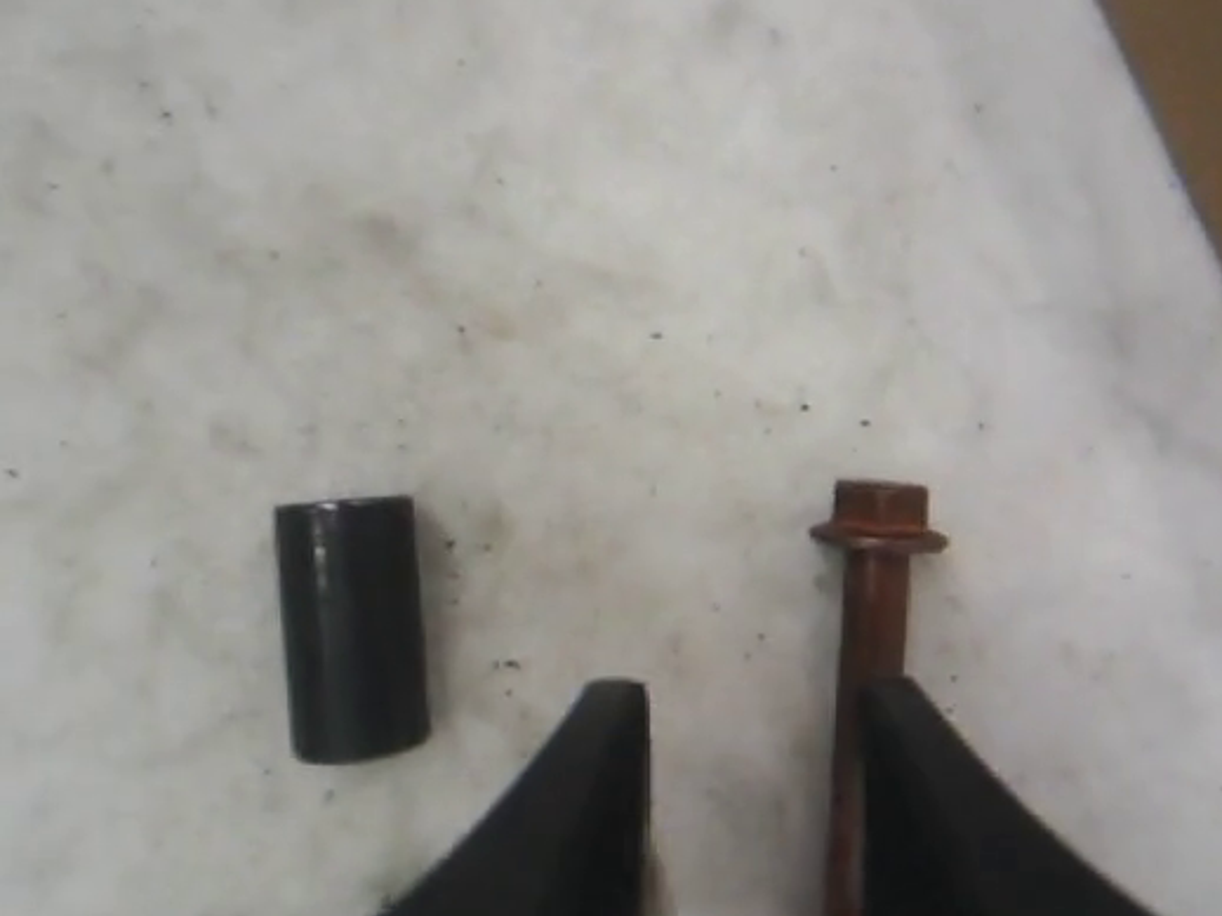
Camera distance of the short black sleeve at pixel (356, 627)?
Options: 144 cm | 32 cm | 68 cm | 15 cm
15 cm

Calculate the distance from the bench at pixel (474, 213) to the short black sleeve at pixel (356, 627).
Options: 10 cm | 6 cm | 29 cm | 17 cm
6 cm

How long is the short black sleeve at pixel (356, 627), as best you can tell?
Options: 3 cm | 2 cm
3 cm

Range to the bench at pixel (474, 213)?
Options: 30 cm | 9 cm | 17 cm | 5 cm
17 cm

